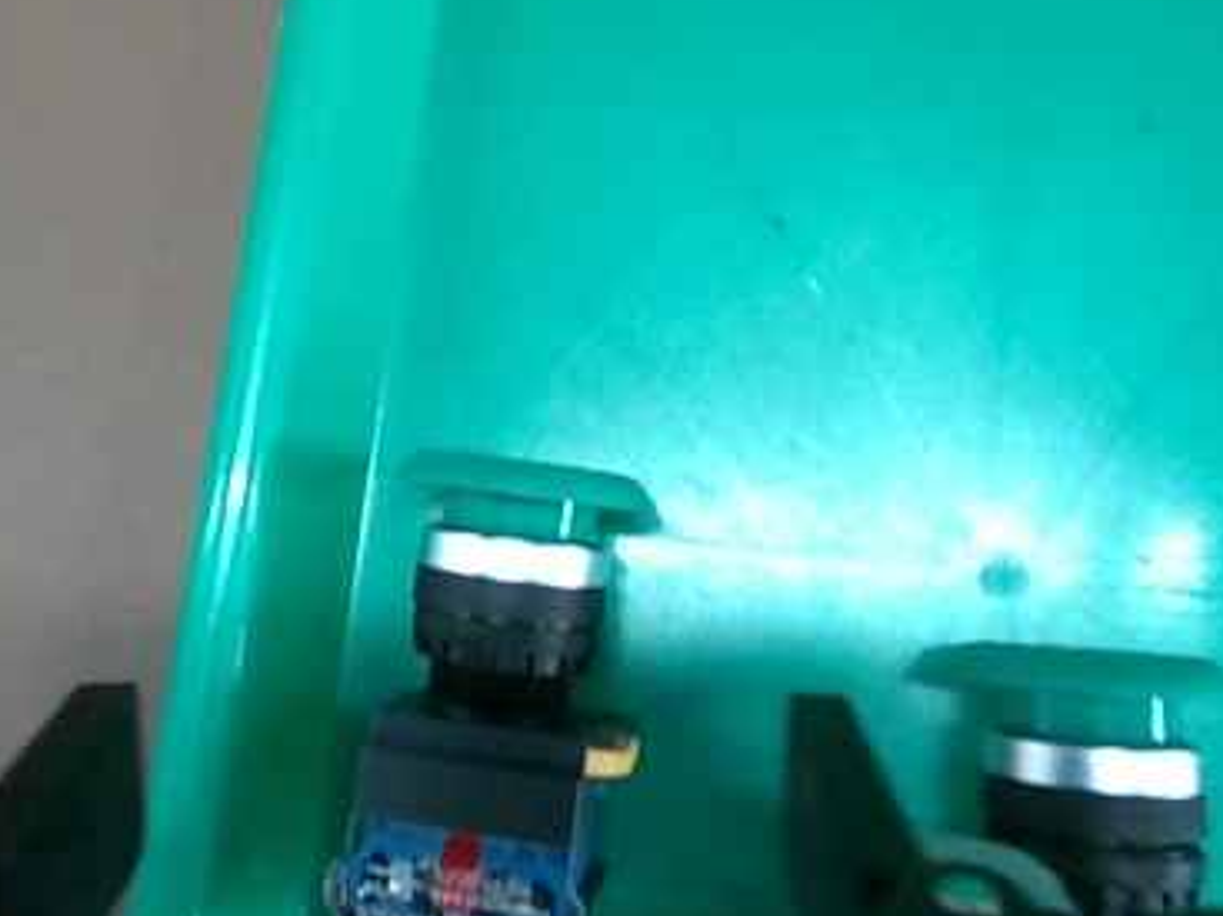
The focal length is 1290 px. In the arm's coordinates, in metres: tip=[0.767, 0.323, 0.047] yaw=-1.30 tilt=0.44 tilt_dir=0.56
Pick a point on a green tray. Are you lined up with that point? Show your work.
Green tray: at (954, 91)
Going straight down, the gripper lands at: (502, 733)
Error right in the image: about 0.077 m
Error up in the image: about 0.107 m
Image right, in the arm's axes = (cos(yaw), sin(yaw)) = (cos(-1.30), sin(-1.30)) = (0.267, -0.964)
Image up, in the arm's axes = (-sin(yaw), cos(yaw)) = (0.964, 0.267)
Move = error right * image right + error up * image up = 0.077 * (0.267, -0.964) + 0.107 * (0.964, 0.267) = (0.124, -0.046) m
Target = tip + move = (0.767, 0.323) + (0.124, -0.046) = (0.891, 0.277) m
Length of the move = sqrt(0.124^2 + (-0.046)^2) = 0.132 m
Lined up (within 0.02 m)? 0.132 >= 0.02, so no
